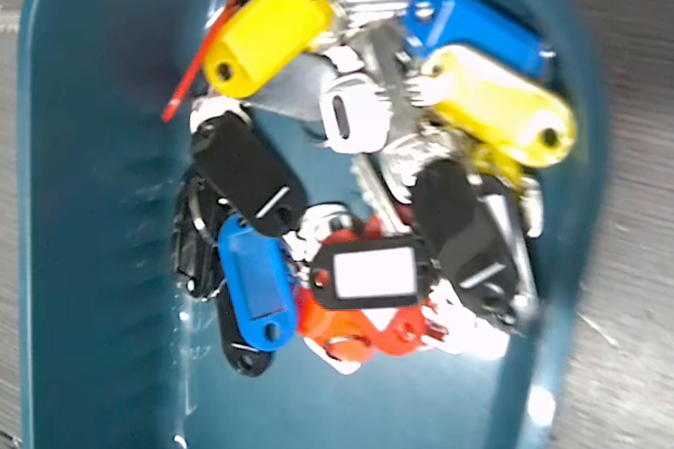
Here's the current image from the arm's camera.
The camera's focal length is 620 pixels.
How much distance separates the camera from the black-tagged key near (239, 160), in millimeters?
The depth is 215 mm.
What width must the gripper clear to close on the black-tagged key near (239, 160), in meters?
The black-tagged key near (239, 160): about 0.024 m.
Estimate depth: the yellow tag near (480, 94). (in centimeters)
The depth is 17.5 cm.
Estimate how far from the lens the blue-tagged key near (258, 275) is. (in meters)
Depth: 0.222 m.
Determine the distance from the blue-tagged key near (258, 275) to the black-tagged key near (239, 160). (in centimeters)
About 3.9 cm apart.
